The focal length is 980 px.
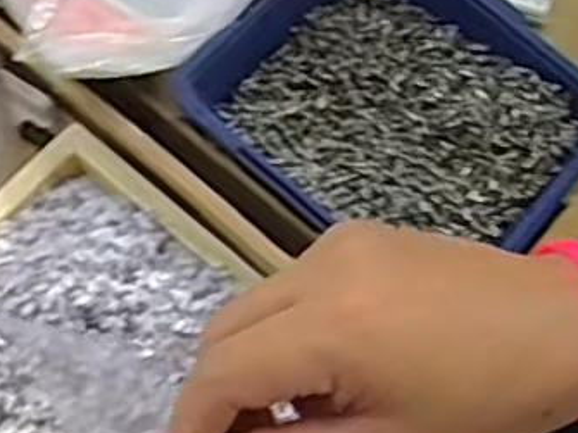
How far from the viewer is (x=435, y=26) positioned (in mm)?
410

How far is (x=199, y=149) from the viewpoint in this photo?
374mm

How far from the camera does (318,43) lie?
1.340ft

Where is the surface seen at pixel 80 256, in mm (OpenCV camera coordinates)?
(-81, 15, 378)

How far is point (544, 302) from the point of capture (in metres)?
0.275

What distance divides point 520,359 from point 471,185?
135 mm

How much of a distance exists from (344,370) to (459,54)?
19.4 cm

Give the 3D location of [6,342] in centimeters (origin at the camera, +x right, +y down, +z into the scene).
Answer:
(-10.8, 4.8, 37.0)

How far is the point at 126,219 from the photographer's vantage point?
386mm

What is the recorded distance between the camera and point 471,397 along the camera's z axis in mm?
262

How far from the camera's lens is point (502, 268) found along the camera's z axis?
0.934 ft

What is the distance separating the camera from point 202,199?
0.369 metres

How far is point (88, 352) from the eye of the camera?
0.374 m

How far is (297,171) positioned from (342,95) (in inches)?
1.73

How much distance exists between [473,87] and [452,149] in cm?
2.8

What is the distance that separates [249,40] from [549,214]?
0.137m

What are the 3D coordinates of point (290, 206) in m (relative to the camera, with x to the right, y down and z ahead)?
(0.000, -0.004, 0.372)

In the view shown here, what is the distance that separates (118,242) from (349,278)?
14.3 centimetres
